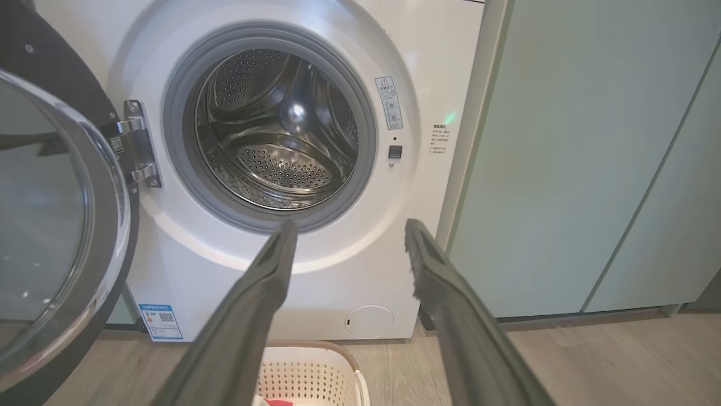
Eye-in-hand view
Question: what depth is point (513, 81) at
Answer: Point (513, 81) sits about 42 cm away.

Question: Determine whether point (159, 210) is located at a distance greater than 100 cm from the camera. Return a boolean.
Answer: False

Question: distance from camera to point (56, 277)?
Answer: It's 31 cm away.

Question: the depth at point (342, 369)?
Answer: 49 cm from the camera.

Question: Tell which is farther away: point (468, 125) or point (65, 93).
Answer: Point (468, 125) lies farther out.

